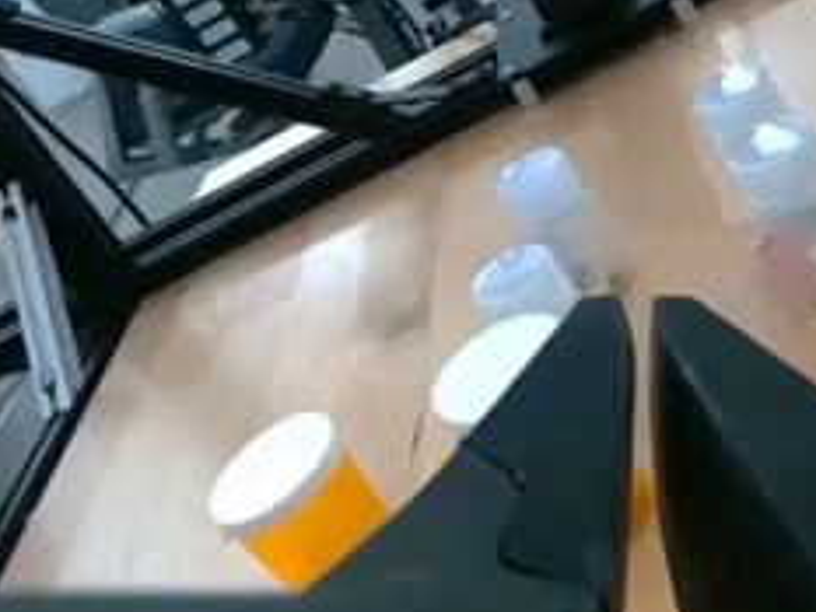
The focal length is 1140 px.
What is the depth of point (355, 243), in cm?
65.2
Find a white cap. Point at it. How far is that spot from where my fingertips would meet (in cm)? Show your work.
Where the fingertips would meet: at (656, 336), depth: about 10.9 cm
White cap: at (285, 463), depth: about 35.1 cm
Forward = object depth - fingertip depth = 35.1 - 10.9 = 24.2 cm
Right of the fingertips: about -9.2 cm
Down from the fingertips: about 8.1 cm
Straight-line distance = sqrt(forward^2 + right^2 + down^2) = sqrt(24.2^2 + (-9.2)^2 + 8.1^2) = 27.1 cm
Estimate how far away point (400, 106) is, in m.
0.719
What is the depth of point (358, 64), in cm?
261.5
